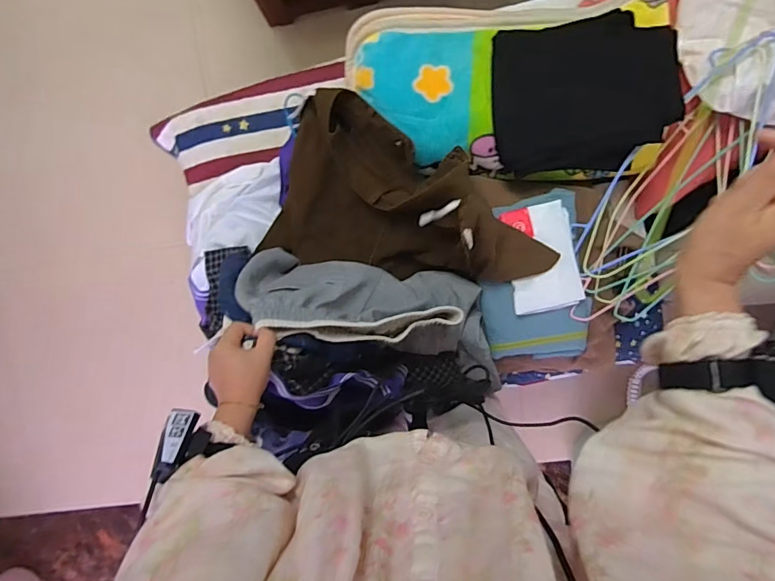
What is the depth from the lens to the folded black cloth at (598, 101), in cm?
74.7
